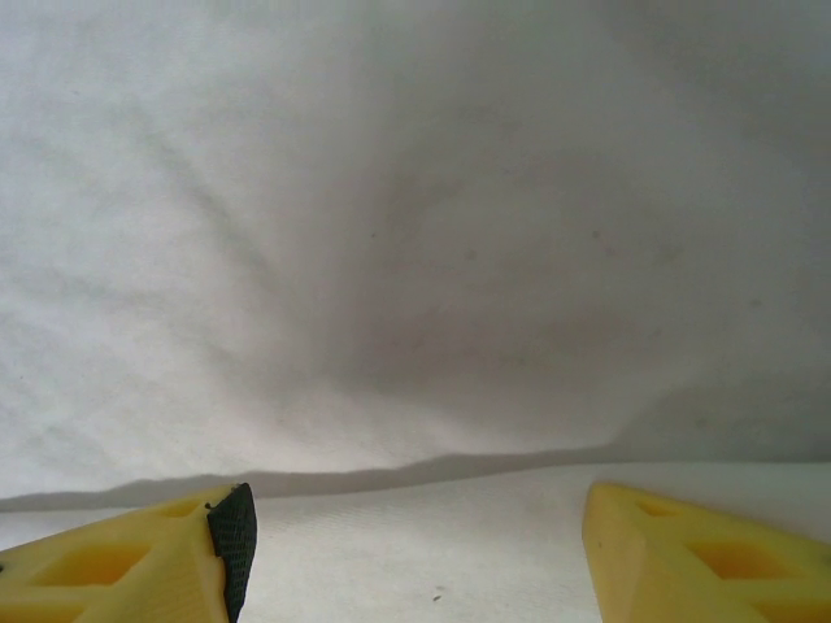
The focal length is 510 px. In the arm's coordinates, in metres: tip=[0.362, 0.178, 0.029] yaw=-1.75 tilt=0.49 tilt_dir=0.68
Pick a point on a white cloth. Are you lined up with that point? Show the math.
White cloth: at (321, 239)
Spot straight below the gripper: (450, 470)
Offset right in the image ≈ -0.029 m
Offset up in the image ≈ 0.050 m
Image right, in the arm's axes = (cos(yaw), sin(yaw)) = (cos(-1.75), sin(-1.75)) = (-0.178, -0.984)
Image up, in the arm's axes = (-sin(yaw), cos(yaw)) = (0.984, -0.178)
Move = offset right * image right + offset up * image up = -0.029 * (-0.178, -0.984) + 0.050 * (0.984, -0.178) = (0.054, 0.020) m
Target = tip + move = (0.362, 0.178) + (0.054, 0.020) = (0.416, 0.198) m
Distance to move = sqrt(0.054^2 + 0.020^2) = 0.058 m
Lined up (within 0.02 m)? 0.058 >= 0.02, so no
